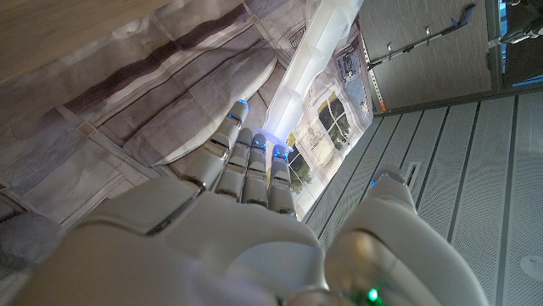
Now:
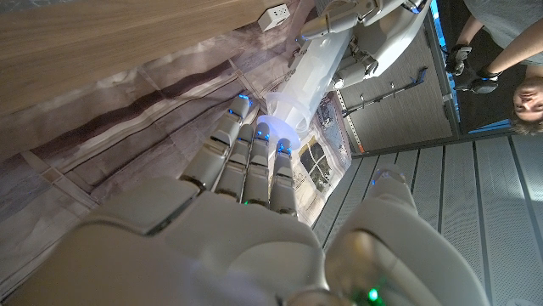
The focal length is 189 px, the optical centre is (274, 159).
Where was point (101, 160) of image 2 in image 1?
[128, 114]
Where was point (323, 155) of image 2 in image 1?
[343, 112]
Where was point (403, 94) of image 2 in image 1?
[439, 41]
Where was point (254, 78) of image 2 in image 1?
[271, 25]
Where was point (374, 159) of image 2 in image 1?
[396, 118]
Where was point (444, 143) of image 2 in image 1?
[480, 98]
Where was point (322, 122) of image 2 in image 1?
[344, 76]
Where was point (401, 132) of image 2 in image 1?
[431, 87]
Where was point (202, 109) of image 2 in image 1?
[219, 61]
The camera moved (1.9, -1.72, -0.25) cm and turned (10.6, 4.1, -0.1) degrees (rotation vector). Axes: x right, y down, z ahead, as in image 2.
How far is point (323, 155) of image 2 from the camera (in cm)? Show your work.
Match in image 1: (343, 112)
Lens distortion: small
Corrected for the turn = (343, 112) rotated by (-10.6, -4.1, 0.1) degrees = (326, 149)
Disparity in y = 149 - 155 = -6 px, too small to triangulate
Depth by eye ≈ 100.6 cm
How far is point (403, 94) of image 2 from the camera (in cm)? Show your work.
Match in image 1: (439, 41)
Lens distortion: small, but non-square pixels can throw off triangulation
Depth by eye ≈ 174.1 cm
